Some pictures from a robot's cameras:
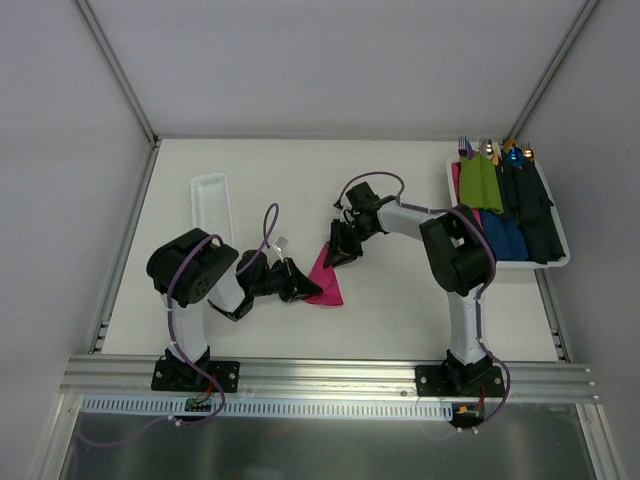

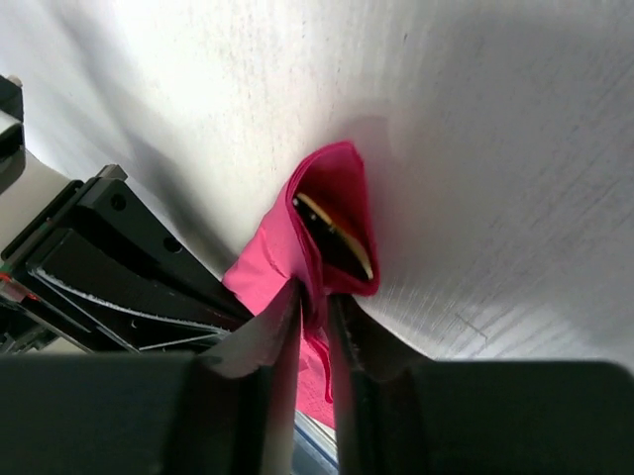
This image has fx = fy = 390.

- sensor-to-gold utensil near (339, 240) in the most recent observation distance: 118 mm.
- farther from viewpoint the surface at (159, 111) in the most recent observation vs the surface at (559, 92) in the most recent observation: The surface at (159, 111) in the most recent observation.
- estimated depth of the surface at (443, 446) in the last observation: 29 mm.
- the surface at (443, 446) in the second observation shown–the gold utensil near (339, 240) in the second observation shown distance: 90 mm.
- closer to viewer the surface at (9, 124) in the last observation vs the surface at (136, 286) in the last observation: The surface at (9, 124) in the last observation.
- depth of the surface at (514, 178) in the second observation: 77 mm.
